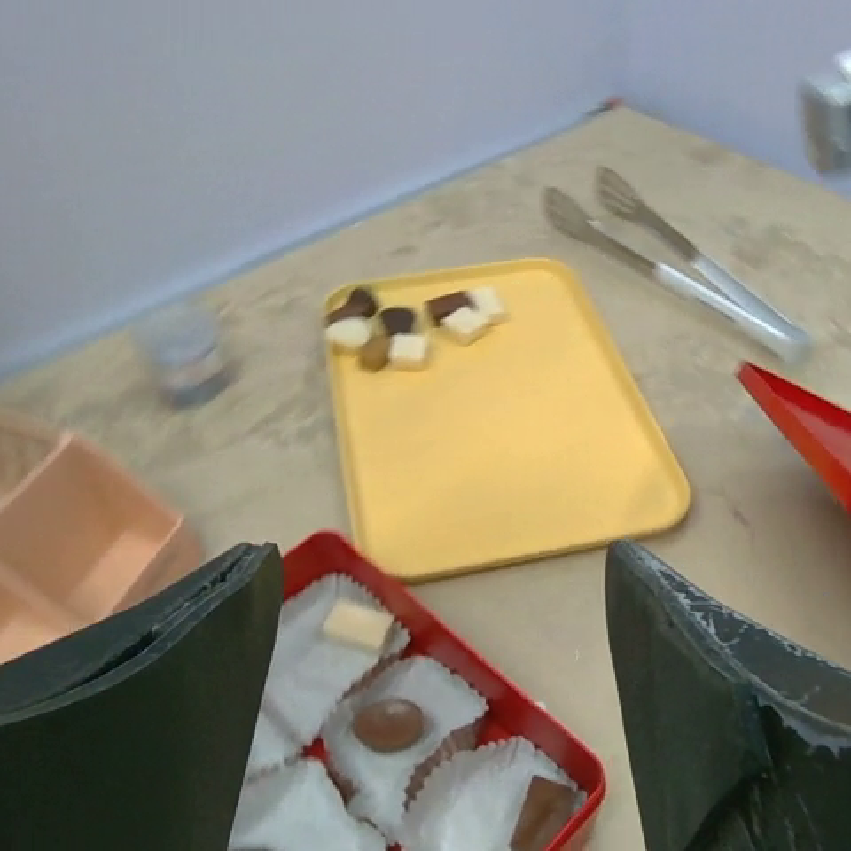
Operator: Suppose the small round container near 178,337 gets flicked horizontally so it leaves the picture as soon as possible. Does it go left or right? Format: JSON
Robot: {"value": "left"}
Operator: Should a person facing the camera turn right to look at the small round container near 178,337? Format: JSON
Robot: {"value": "yes"}
